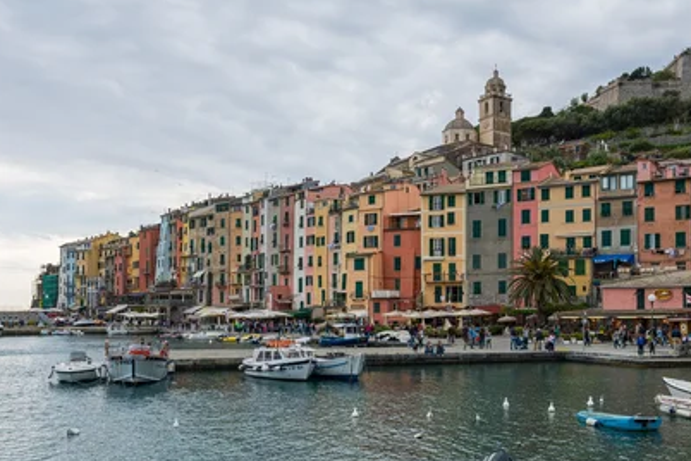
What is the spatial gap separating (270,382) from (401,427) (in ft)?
54.5

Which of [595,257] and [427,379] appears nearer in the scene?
[427,379]

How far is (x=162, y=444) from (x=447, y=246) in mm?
52164

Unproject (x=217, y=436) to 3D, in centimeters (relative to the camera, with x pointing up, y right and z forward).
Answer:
(-769, -479, 2664)

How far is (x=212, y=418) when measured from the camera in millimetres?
30436

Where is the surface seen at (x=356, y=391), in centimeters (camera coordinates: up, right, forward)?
(-884, 62, 3905)

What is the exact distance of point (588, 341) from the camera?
57.3 m

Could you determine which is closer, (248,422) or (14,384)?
(248,422)

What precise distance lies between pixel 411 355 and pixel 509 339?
15.1 m

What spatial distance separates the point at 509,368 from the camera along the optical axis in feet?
157

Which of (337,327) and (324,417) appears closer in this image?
(324,417)

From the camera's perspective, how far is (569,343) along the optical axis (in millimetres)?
58581

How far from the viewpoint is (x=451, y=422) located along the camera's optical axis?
28691 millimetres

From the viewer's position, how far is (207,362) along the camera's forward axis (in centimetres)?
4960

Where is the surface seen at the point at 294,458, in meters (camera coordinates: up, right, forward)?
(-7.35, -1.64, 22.86)

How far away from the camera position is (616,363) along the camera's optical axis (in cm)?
4804

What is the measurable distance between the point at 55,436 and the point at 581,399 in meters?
23.5

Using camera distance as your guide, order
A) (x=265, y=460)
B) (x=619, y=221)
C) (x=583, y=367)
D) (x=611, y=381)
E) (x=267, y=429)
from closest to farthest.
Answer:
(x=265, y=460)
(x=267, y=429)
(x=611, y=381)
(x=583, y=367)
(x=619, y=221)

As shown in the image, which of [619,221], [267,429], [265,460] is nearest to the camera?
[265,460]

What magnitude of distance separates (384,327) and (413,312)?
5.08m

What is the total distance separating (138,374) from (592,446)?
2786 centimetres

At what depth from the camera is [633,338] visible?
57.6m

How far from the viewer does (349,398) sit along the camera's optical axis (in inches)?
1431
